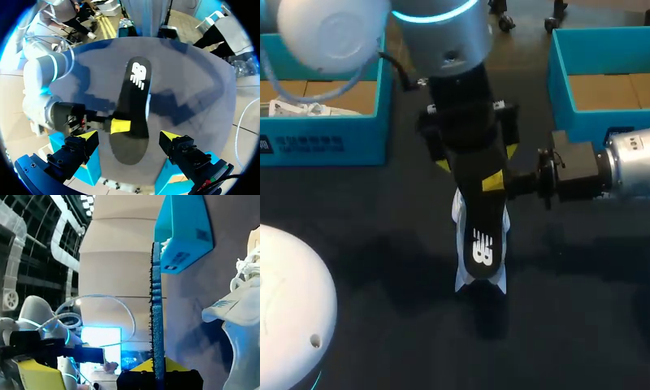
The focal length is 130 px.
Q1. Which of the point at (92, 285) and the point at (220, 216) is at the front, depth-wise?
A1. the point at (220, 216)

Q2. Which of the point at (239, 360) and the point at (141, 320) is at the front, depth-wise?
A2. the point at (239, 360)

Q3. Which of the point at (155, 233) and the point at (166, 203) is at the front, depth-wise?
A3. the point at (166, 203)

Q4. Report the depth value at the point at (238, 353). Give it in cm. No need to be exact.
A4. ~12 cm

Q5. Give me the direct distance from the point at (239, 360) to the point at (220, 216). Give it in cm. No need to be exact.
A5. ~39 cm

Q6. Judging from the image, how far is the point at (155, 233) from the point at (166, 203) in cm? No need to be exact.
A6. ~24 cm

